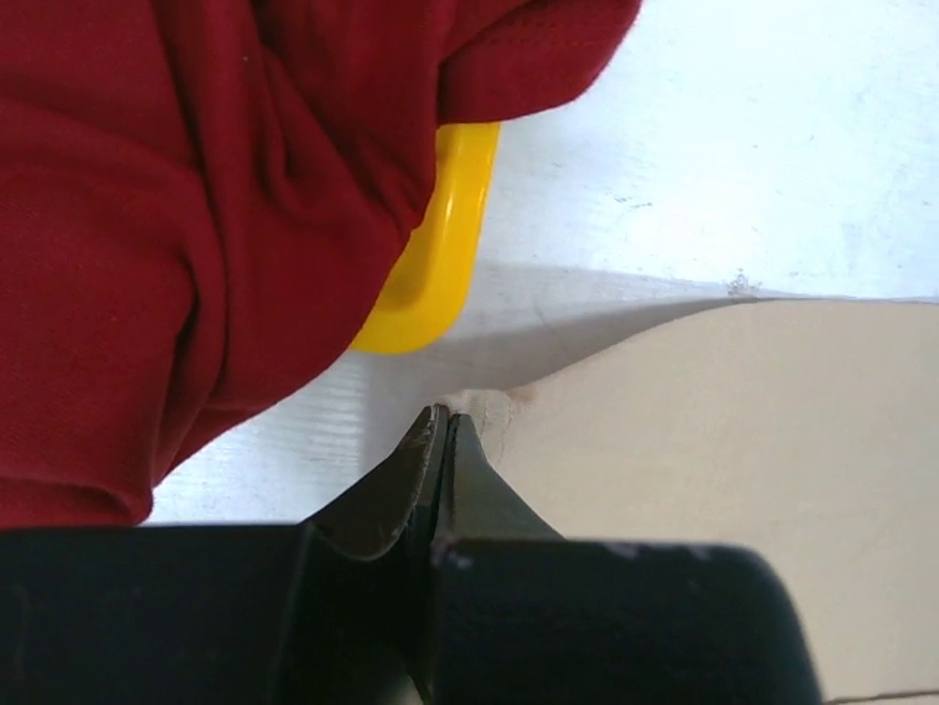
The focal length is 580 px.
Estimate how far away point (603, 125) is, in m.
0.205
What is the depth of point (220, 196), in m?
0.113
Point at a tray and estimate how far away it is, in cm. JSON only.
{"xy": [440, 235], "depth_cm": 13.8}
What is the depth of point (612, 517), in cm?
23.5
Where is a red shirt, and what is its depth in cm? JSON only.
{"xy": [176, 221], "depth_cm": 10.8}
